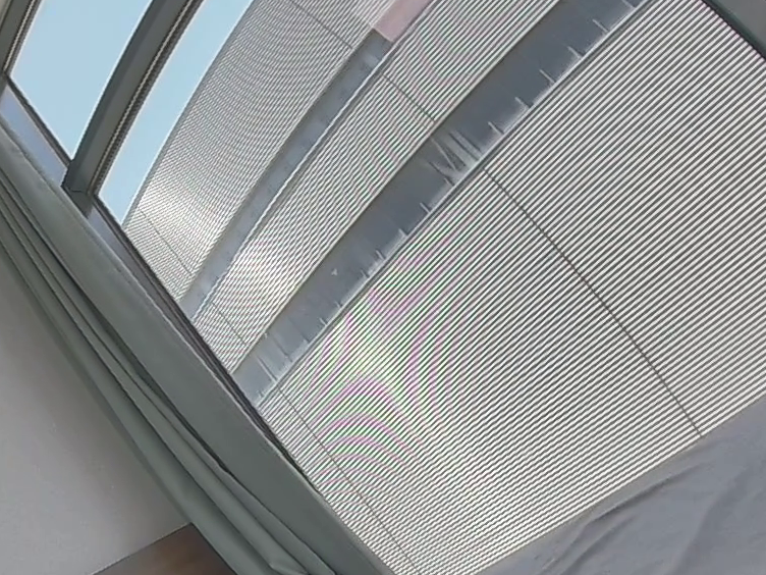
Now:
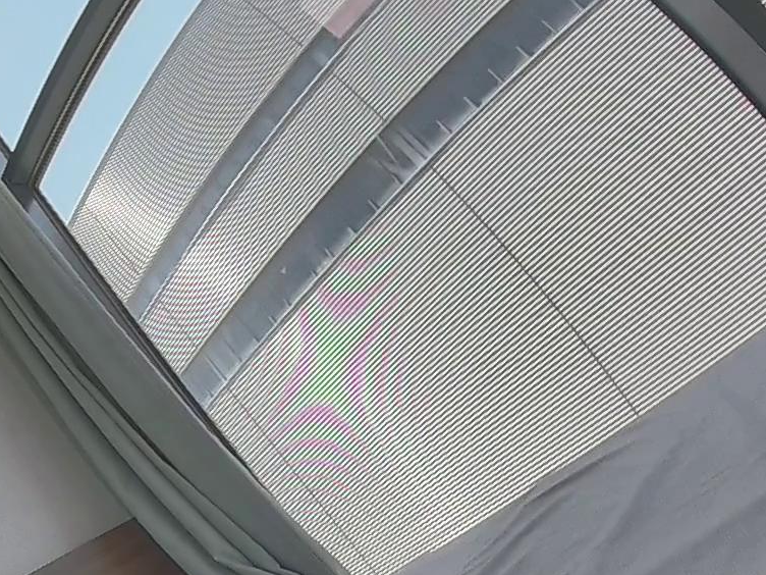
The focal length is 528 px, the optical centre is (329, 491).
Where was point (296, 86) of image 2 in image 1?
[347, 89]
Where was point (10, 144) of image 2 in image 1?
[70, 152]
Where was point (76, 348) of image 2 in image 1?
[131, 354]
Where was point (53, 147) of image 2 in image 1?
[112, 155]
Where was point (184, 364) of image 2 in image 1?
[237, 364]
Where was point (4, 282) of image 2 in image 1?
[57, 288]
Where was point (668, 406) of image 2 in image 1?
[730, 421]
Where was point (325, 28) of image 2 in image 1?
[375, 30]
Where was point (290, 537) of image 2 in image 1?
[344, 544]
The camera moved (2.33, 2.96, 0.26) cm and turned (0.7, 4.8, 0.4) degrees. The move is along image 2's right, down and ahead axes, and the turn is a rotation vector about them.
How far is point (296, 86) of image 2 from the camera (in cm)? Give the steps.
Same point in image 1: (347, 89)
Lens distortion: too large to triangulate
Estimated depth: about 98.0 cm
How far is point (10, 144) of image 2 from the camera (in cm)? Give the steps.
Same point in image 1: (70, 152)
Lens distortion: too large to triangulate
Estimated depth: about 138.9 cm
